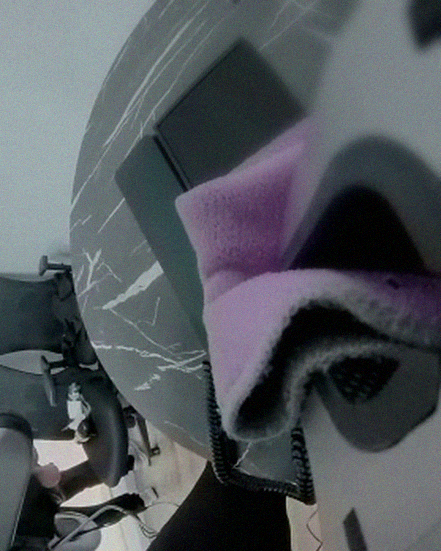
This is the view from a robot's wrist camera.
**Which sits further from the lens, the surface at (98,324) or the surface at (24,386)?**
The surface at (24,386) is the more distant one.

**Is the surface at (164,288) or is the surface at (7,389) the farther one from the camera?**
The surface at (7,389), by depth.

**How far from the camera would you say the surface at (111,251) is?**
Roughly 0.353 m from the viewpoint.

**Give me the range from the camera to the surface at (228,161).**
0.115 m.

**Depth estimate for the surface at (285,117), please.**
About 0.098 m from the camera.

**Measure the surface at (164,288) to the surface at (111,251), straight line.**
Just about 0.150 m.

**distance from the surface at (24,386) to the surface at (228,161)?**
Estimated: 1.415 m.

